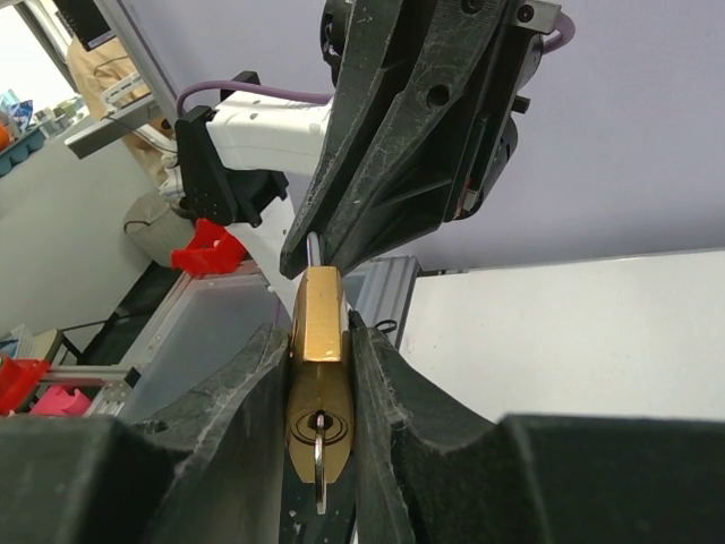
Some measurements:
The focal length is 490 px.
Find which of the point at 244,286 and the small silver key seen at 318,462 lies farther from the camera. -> the point at 244,286
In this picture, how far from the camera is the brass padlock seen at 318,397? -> 11.5 centimeters
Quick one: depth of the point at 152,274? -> 273.4 centimeters
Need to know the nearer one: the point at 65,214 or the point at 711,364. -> the point at 711,364
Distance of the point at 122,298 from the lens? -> 255.4 centimeters
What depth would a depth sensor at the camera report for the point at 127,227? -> 257.5 centimeters
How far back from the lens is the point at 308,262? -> 17.5 centimeters
